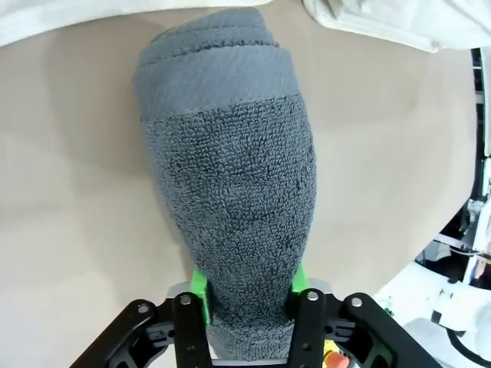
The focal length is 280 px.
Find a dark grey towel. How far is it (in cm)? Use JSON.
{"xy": [230, 208], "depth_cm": 10.6}
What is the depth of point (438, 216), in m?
0.410
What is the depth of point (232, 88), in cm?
9.5
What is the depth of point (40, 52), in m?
0.108
